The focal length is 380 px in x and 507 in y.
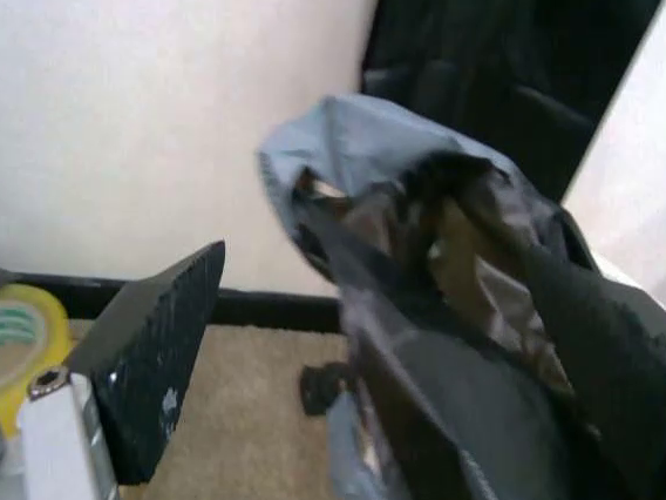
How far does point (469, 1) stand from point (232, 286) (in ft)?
1.269

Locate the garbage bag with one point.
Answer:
(474,358)

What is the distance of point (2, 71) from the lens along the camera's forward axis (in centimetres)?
37.3

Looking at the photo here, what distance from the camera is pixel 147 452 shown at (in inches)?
3.26

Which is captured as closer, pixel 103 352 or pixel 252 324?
pixel 103 352

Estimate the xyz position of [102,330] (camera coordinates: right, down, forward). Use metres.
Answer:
(-0.049, 0.013, 0.082)

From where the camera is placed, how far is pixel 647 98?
1.539 feet

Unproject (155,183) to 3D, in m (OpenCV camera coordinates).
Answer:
(-0.205, -0.057, 0.445)

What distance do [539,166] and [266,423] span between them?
1.324 ft

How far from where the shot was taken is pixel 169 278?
9.7 cm

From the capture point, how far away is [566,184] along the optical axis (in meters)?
0.428

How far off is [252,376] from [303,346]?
8.4cm

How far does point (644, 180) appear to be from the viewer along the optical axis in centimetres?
52.8

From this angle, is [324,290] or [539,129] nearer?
[539,129]

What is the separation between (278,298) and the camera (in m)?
0.549

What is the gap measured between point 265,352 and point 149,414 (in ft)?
1.542

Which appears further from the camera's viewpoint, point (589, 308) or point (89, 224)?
point (89, 224)

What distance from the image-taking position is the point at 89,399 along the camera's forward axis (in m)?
0.068
